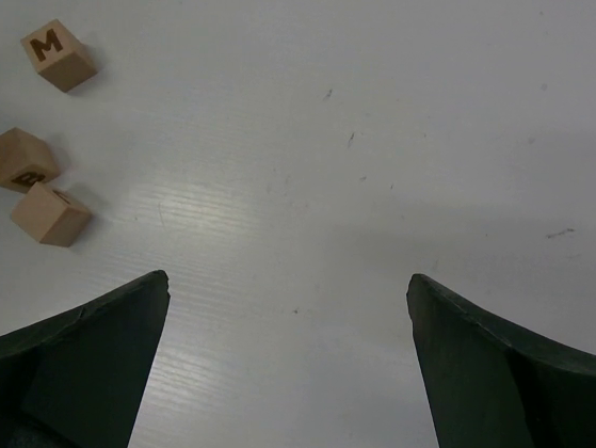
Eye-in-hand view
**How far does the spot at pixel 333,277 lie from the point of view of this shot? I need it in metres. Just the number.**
0.274

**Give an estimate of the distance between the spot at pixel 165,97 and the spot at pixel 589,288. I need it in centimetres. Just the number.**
31.1

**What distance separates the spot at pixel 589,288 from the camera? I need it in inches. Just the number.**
10.2

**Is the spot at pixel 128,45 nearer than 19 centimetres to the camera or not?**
No

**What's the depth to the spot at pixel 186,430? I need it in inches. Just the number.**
10.5

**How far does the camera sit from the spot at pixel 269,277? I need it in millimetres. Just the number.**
277

